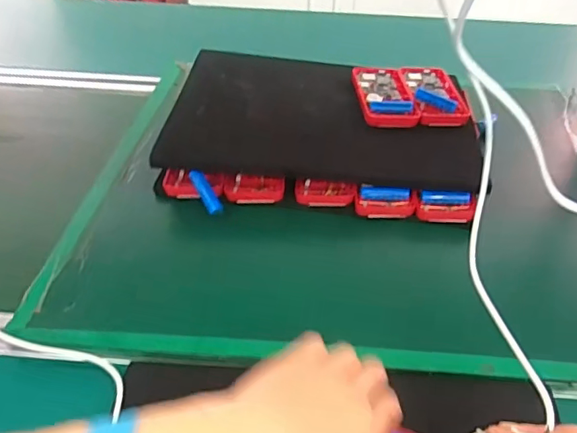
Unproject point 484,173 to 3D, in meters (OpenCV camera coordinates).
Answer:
(0.130, -0.028, 0.328)

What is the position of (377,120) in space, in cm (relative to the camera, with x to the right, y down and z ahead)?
(10.4, -11.0, 58.8)

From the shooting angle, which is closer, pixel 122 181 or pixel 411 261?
pixel 411 261

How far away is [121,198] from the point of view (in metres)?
0.56

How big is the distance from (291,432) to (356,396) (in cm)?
5.2

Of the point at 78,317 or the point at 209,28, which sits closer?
the point at 78,317

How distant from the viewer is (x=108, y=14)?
6.544 feet

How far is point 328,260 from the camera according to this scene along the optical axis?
1.693 feet

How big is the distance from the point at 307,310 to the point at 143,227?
18.7cm

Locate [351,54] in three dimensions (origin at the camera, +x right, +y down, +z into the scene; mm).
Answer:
(218, -552, 1765)

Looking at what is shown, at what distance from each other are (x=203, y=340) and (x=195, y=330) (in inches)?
2.67

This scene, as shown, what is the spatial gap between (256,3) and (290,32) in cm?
23.2

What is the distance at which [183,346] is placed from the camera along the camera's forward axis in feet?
1.39

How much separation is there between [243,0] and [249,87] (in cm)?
139.7

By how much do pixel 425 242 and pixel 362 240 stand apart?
6.4 centimetres

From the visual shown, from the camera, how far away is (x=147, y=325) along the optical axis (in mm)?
482

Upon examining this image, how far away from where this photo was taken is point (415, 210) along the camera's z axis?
518 millimetres

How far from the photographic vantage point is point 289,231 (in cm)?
52.7

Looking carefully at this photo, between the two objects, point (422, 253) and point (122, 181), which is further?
point (122, 181)

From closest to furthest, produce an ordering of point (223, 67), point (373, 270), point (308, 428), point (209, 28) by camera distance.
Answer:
point (308, 428)
point (373, 270)
point (223, 67)
point (209, 28)

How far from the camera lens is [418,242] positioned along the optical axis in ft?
1.67

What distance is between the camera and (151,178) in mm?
587

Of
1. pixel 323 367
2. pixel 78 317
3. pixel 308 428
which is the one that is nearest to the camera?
pixel 308 428
